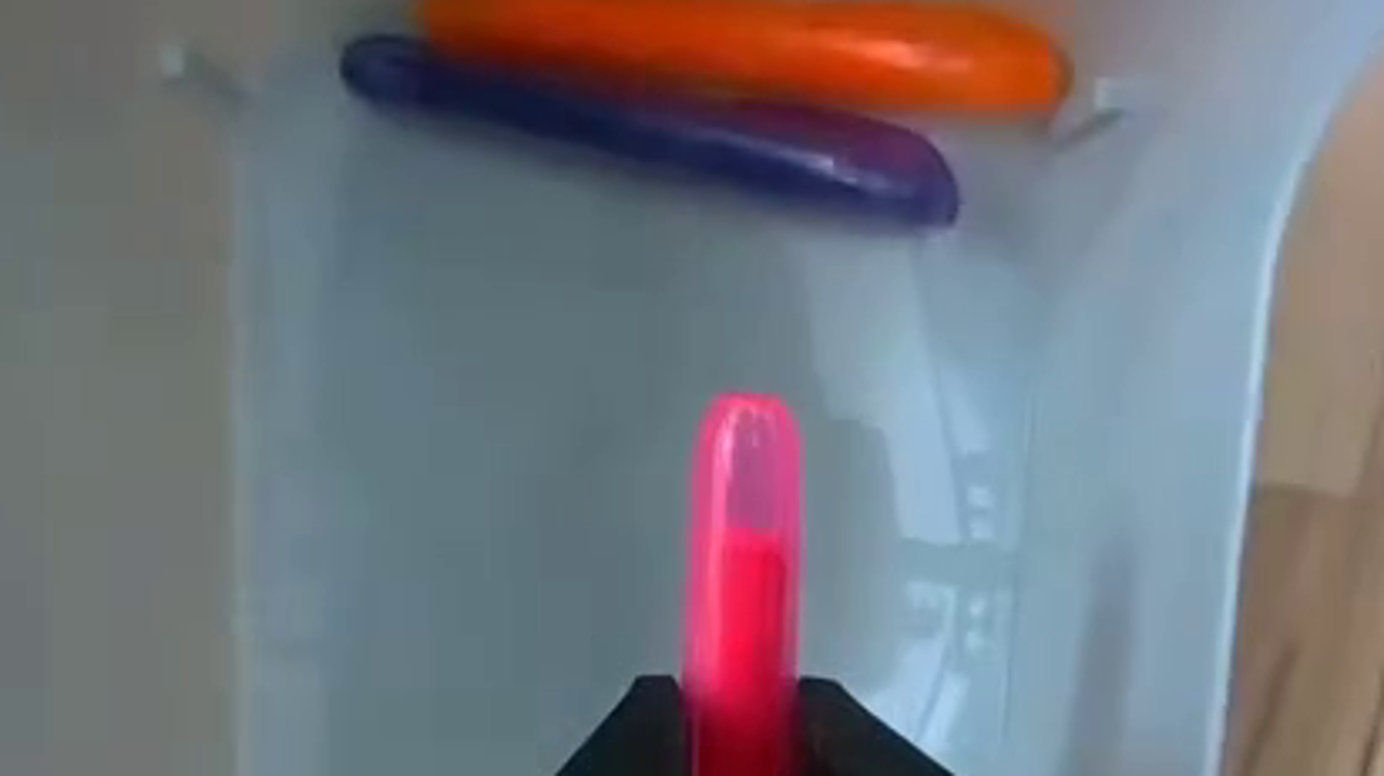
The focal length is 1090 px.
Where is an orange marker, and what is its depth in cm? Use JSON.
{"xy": [881, 55], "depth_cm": 15.2}
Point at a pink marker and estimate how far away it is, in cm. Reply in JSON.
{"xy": [747, 478], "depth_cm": 10.1}
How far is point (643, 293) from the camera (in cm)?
16.1
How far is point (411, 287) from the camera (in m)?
0.161
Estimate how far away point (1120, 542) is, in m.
0.168
